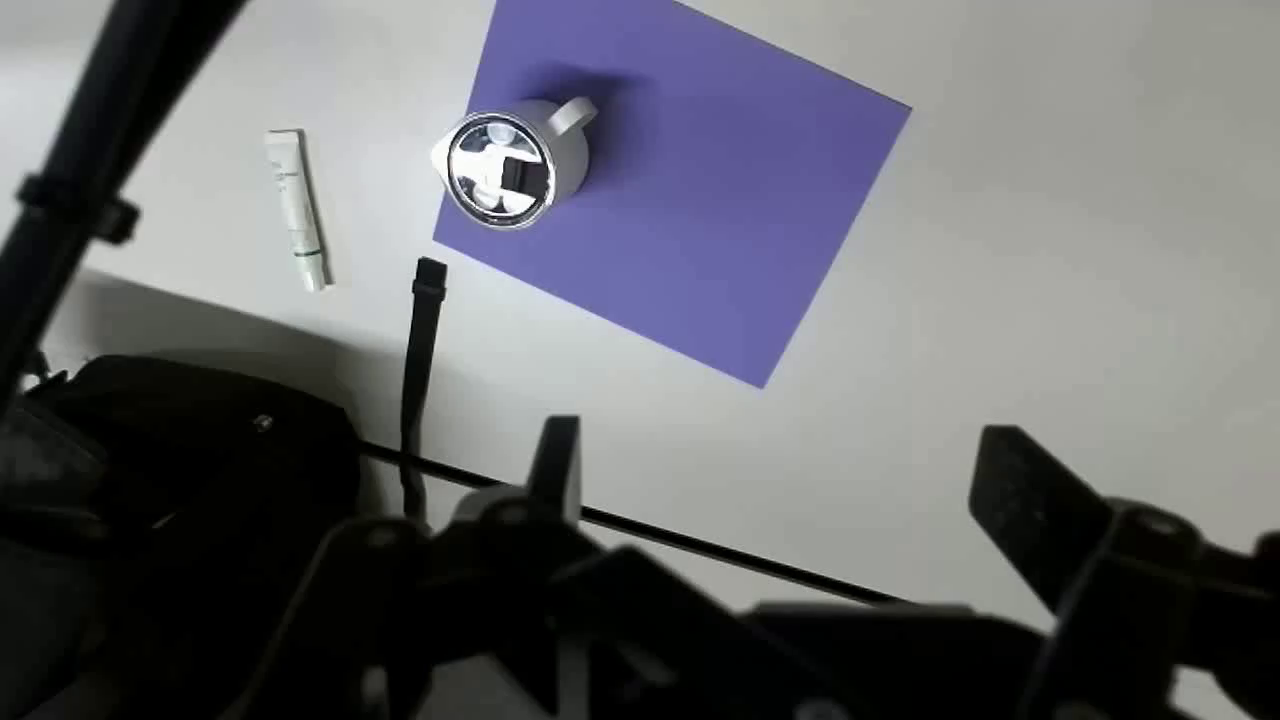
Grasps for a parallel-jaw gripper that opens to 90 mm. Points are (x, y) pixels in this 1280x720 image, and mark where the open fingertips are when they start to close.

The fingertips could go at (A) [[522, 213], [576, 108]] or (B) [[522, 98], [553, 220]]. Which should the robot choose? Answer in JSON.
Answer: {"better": "B", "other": "finger_hits_object"}

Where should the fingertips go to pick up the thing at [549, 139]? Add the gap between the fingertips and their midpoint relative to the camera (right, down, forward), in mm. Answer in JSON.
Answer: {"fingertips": [[512, 100], [547, 222]], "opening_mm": 90, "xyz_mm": [-85, -149, 546]}

